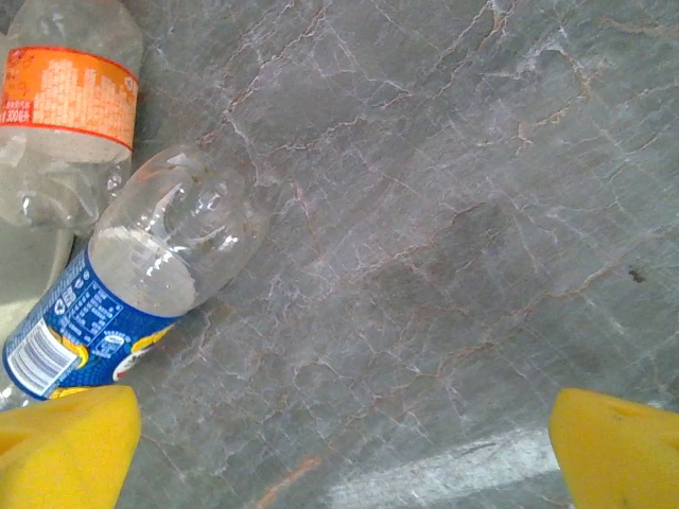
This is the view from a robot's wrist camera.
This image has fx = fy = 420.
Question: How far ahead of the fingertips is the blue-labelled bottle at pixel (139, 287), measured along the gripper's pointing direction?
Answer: 8.7 cm

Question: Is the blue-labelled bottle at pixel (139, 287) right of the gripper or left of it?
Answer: left

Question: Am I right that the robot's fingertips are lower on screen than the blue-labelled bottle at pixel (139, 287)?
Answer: yes

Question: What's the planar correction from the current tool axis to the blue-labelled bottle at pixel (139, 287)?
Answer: left by 9.0 cm / down by 2.1 cm

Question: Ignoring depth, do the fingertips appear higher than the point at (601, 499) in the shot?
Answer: yes

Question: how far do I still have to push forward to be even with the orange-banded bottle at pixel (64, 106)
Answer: 13.6 cm

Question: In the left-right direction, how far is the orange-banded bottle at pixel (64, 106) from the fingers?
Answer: left by 13.3 cm

